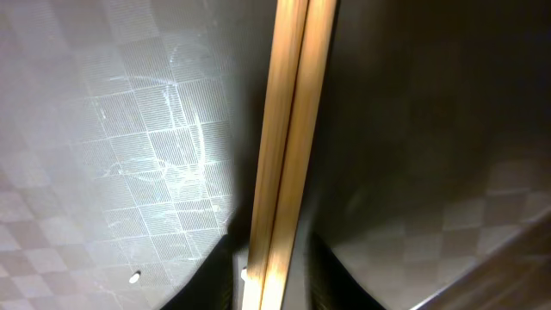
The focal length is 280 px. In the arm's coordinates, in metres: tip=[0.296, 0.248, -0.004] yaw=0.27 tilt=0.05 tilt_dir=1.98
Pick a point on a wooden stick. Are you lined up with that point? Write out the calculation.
Wooden stick: at (318, 27)
Where the gripper would land: (272, 256)
Gap right in the picture ~ 0.010 m
Gap up in the picture ~ 0.071 m
Picture right, in the arm's axes = (cos(yaw), sin(yaw)) = (cos(0.27), sin(0.27)) = (0.964, 0.267)
Picture up, in the arm's axes = (-sin(yaw), cos(yaw)) = (-0.267, 0.964)
Move = gap right * picture right + gap up * picture up = 0.010 * (0.964, 0.267) + 0.071 * (-0.267, 0.964) = (-0.009, 0.071) m
Target = tip + move = (0.296, 0.248) + (-0.009, 0.071) = (0.287, 0.319) m
Length of the move = sqrt((-0.009)**2 + 0.071**2) = 0.072 m
Lined up (within 0.02 m)? 0.072 >= 0.02, so no
